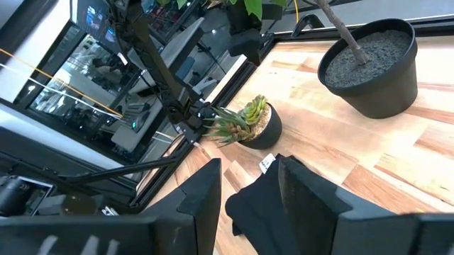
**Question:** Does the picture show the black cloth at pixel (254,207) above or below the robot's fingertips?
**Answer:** below

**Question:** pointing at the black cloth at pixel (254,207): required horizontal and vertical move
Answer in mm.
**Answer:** 28 to the right, then 211 down

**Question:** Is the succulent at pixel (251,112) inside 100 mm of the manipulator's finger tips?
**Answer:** nope

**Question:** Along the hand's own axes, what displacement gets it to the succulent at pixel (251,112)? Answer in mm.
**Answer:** 29 to the right, then 80 down, then 350 forward

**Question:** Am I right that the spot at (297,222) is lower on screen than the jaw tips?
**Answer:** yep

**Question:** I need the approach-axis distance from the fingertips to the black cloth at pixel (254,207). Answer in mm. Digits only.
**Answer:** 224

